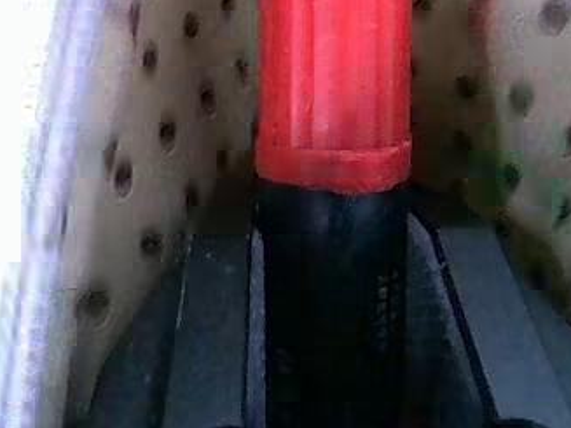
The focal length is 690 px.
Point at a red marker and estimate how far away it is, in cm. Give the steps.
Location: (332, 37)
Edge pixels: (256, 220), (405, 221)
Apparent size = √((405 − 256)² + (221 − 220)²) = 149 px
Physical size ≈ 1.7 cm
Distance = focal length × physical size / apparent size = 690 × 1.7 / 149 = 7.9 cm
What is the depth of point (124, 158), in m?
0.081
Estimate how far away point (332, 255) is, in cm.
7.5
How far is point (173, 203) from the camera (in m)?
0.088
